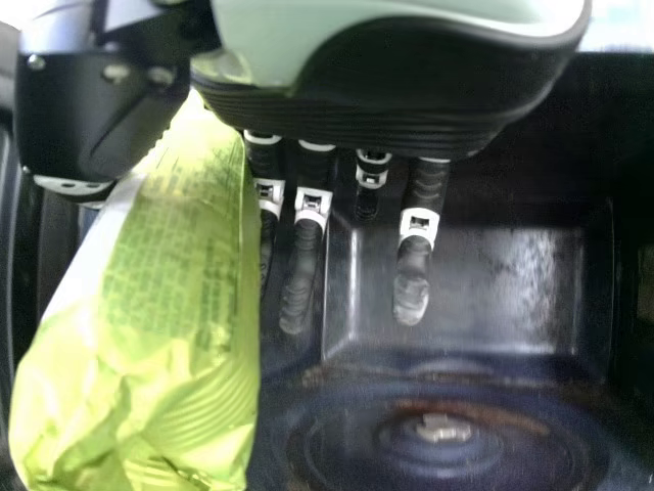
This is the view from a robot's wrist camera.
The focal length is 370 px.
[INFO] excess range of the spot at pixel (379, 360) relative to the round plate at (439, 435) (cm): 16
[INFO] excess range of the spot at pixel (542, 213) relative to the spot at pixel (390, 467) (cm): 14
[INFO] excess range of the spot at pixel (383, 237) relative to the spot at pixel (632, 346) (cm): 19
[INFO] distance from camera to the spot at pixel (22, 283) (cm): 15
